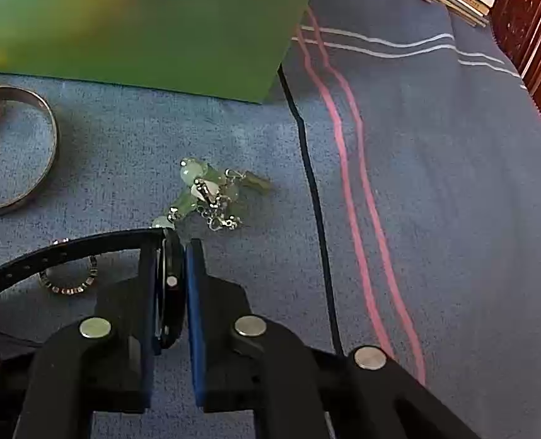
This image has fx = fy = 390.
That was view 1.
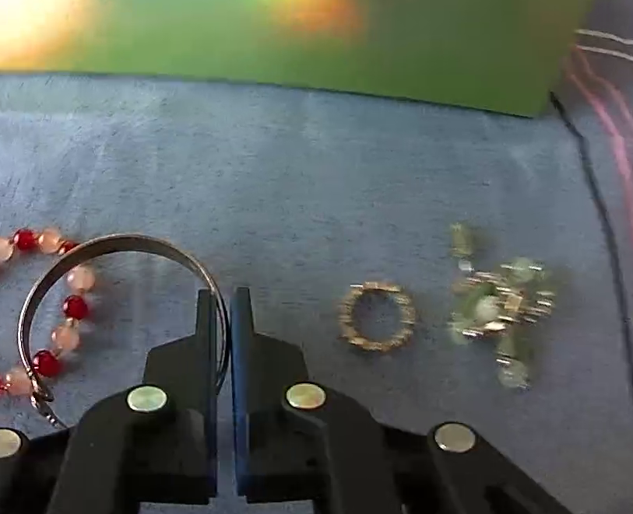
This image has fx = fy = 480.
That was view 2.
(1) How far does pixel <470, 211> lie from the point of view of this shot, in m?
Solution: 0.164 metres
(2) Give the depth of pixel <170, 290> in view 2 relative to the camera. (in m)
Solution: 0.141 metres
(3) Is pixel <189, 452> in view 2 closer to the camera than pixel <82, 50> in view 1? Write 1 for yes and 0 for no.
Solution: 1
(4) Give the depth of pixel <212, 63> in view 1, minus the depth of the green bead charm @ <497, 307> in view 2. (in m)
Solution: 0.027 metres
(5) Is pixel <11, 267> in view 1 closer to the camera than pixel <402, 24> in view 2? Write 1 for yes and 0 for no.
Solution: 1
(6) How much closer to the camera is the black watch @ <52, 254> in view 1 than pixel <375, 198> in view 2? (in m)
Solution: 0.050 metres
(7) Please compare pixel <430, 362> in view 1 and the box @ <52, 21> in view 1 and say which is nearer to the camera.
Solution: the box @ <52, 21> in view 1
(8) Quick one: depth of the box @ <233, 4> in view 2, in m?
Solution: 0.148 metres
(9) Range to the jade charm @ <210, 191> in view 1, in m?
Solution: 0.150 metres
